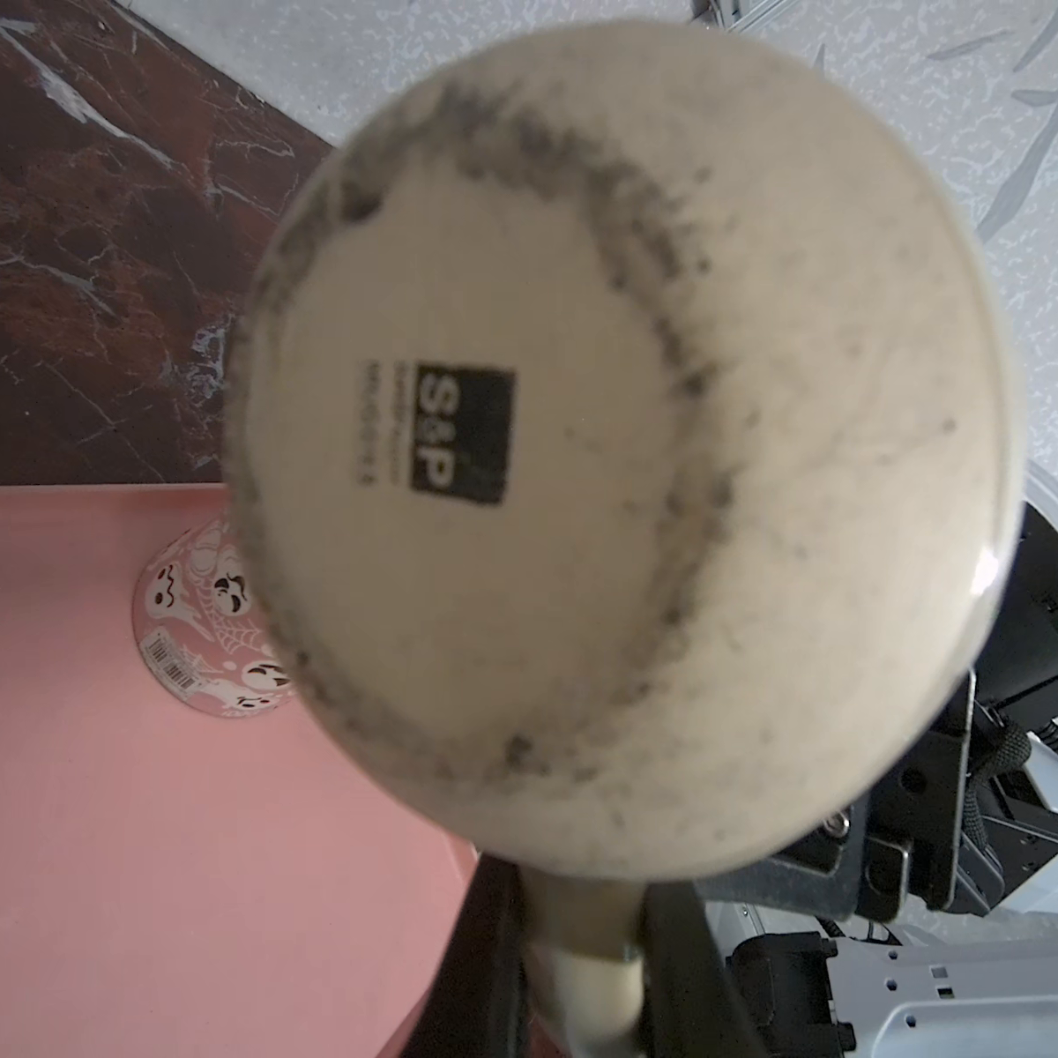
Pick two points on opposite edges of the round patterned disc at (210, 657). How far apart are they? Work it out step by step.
Real size ~ 7.4 cm
Endpoints: (166, 548), (235, 717)
Size in the image = sqrt((235 - 166)**2 + (717 - 548)**2) = 183 px
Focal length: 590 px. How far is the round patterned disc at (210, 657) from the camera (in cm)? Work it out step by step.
Depth = focal length * real size / size in the image = 590 * 7.4 / 183 = 23.9 cm
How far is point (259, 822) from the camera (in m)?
0.26
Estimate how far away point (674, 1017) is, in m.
0.06
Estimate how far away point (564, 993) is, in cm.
7.1
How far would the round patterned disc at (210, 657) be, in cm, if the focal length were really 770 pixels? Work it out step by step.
Depth = focal length * real size / size in the image = 770 * 7.4 / 183 = 31.1 cm
